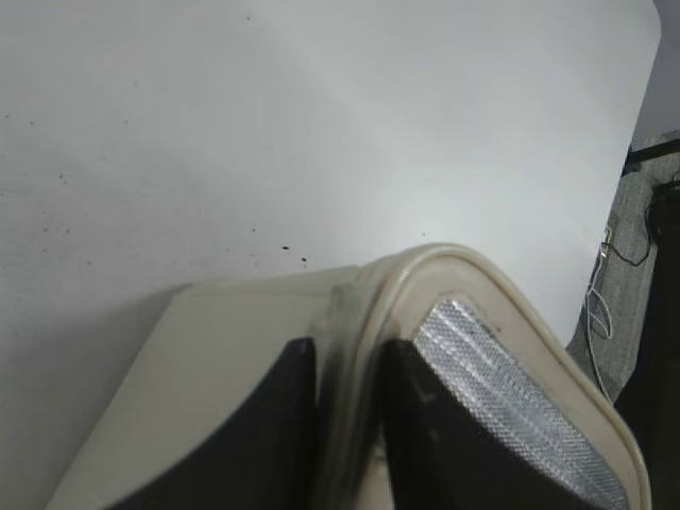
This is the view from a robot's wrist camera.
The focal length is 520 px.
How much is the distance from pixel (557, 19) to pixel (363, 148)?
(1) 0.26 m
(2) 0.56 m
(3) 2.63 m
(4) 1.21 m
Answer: (1) 0.26 m
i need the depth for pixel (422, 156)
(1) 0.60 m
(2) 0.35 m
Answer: (2) 0.35 m
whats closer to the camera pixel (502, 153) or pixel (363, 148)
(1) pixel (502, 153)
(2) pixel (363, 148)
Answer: (2) pixel (363, 148)
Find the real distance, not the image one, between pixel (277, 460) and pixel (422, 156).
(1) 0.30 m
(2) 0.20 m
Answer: (1) 0.30 m
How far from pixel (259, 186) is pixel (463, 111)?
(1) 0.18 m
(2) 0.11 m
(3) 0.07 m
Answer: (1) 0.18 m
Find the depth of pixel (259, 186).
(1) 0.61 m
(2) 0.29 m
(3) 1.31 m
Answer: (2) 0.29 m
